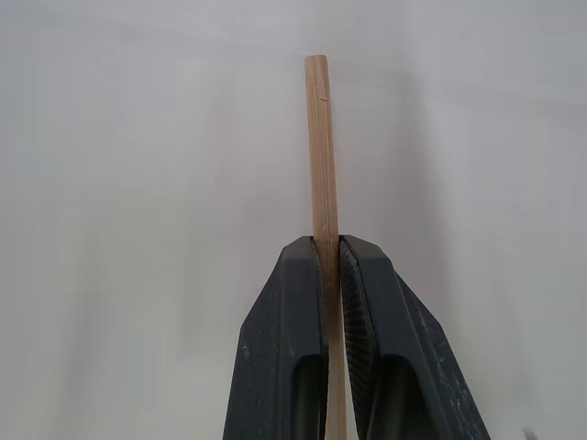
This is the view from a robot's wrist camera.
Depth to the surface at 332,331, please. (Unit: centimetres) Just the number. 8.8
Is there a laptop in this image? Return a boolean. false
distance from camera to the single wooden chopstick at 319,155, in centimetres? Just the number. Don't guess: give "skip" if it isn't shown. 10.1
how far is the surface at 213,198 from the surface at 261,327 in real life
(Unit: centimetres) Just the number. 8.4
